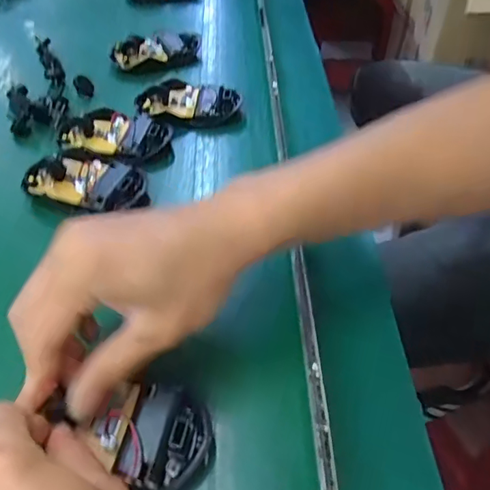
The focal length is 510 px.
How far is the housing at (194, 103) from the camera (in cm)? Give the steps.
Edges: (137, 96), (238, 111)
Real span ≈ 9.3 cm
Span in pixels = √((238 − 137)² + (111 − 96)²) = 102 px
Distance from the camera = focal length × real span ÷ span in pixels = 510 × 9.3 ÷ 102 = 46.5 cm
